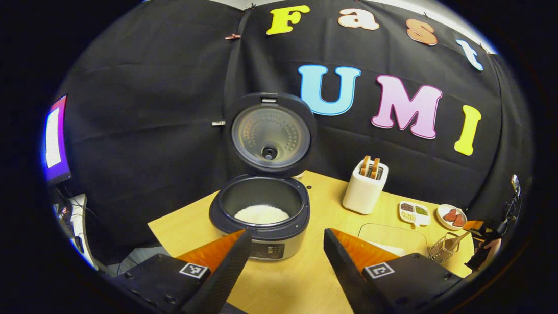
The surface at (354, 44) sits 23.0 inches from the camera.
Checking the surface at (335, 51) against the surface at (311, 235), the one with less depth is the surface at (311, 235).
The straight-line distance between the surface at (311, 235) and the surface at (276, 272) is 7.0 inches.
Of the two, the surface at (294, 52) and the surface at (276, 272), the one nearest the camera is the surface at (276, 272).
